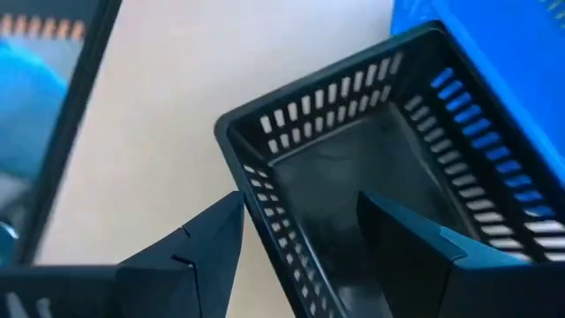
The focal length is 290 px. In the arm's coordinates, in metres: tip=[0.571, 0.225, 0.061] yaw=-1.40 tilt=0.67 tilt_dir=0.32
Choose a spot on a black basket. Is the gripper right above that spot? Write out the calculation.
Black basket: at (371, 168)
Where the gripper would land: (310, 220)
Error right in the picture ≈ 0.034 m
Error up in the picture ≈ 0.028 m
Picture right, in the arm's axes = (cos(yaw), sin(yaw)) = (cos(-1.40), sin(-1.40)) = (0.170, -0.985)
Picture up, in the arm's axes = (-sin(yaw), cos(yaw)) = (0.985, 0.170)
Move = error right × picture right + error up × picture up = 0.034 × (0.170, -0.985) + 0.028 × (0.985, 0.170) = (0.033, -0.029) m
New position = tip + move = (0.571, 0.225) + (0.033, -0.029) = (0.604, 0.196) m
Length of the move = √(0.033² + (-0.029)²) = 0.044 m
Lined up (within 0.02 m)? 0.044 ≥ 0.02, so no
